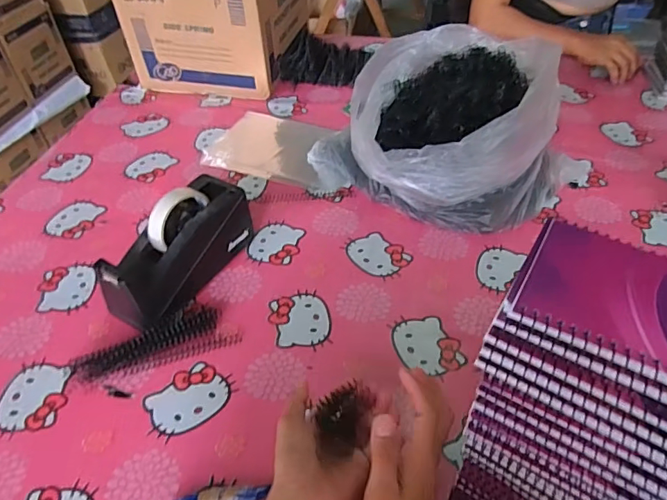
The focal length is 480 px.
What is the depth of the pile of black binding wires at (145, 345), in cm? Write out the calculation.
Endpoints: (68, 365), (219, 320)
True span ~ 18.4 cm
Span in pixels = sqrt((219 - 68)**2 + (365 - 320)**2) = 158 px
Depth = focal length * true span / span in pixels = 480 * 18.4 / 158 = 55.9 cm
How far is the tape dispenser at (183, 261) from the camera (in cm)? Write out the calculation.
Endpoints: (112, 315), (241, 188)
True span ~ 22.5 cm
Span in pixels = sqrt((241 - 112)**2 + (315 - 188)**2) = 181 px
Depth = focal length * true span / span in pixels = 480 * 22.5 / 181 = 59.7 cm
